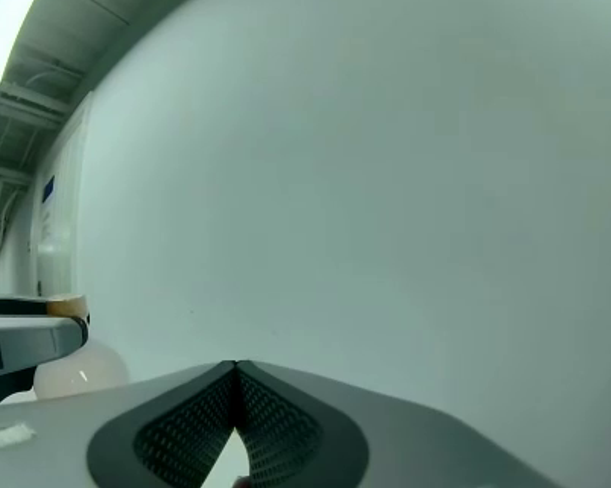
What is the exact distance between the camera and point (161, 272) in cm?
46.6

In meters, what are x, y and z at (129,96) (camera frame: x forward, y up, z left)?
(0.586, 0.553, 0.588)

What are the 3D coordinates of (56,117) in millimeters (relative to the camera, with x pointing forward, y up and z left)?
(902, 966, 1672)

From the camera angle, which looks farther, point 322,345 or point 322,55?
point 322,55

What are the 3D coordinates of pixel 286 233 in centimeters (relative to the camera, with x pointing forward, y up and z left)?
(38.5, 1.8, 3.1)

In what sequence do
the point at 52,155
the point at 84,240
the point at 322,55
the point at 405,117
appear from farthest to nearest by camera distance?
1. the point at 52,155
2. the point at 84,240
3. the point at 322,55
4. the point at 405,117

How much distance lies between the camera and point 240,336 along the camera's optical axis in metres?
0.393

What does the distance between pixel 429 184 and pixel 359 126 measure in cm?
13.9

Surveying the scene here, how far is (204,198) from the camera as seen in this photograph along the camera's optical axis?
17.36 inches

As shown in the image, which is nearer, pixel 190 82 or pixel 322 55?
pixel 322 55

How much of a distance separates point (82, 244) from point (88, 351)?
430mm

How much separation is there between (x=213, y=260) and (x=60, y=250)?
3.490 feet

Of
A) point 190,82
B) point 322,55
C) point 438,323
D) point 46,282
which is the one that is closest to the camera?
point 438,323

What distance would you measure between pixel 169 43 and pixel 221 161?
589mm

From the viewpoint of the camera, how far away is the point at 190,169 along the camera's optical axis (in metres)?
0.460

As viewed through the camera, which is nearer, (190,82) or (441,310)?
(441,310)

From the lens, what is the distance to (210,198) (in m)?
0.437

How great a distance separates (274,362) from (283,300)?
0.113 metres

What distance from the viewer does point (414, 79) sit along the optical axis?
338mm

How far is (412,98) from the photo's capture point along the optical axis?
33.9cm

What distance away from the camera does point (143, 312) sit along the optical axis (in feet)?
1.568

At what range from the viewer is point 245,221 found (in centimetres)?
40.9

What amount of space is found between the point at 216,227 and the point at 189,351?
0.927 feet
